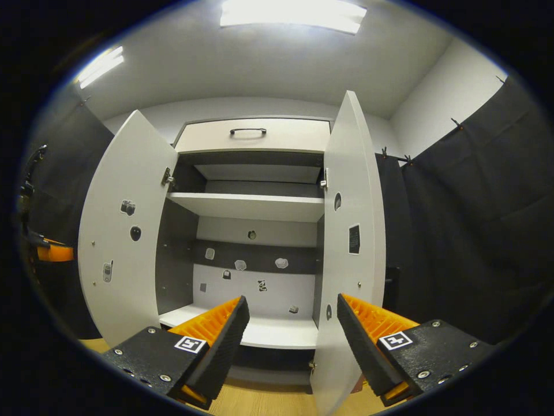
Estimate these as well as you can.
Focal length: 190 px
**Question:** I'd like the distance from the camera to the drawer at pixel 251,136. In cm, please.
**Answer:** Approximately 56.5 cm.

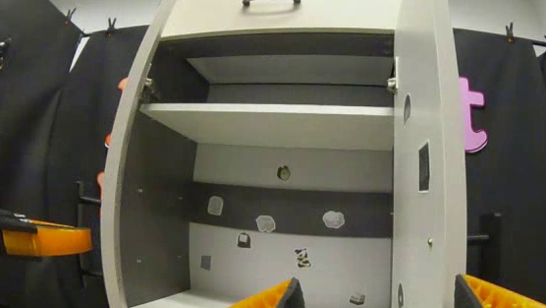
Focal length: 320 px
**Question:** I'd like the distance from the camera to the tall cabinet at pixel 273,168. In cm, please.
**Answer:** Approximately 84.0 cm.

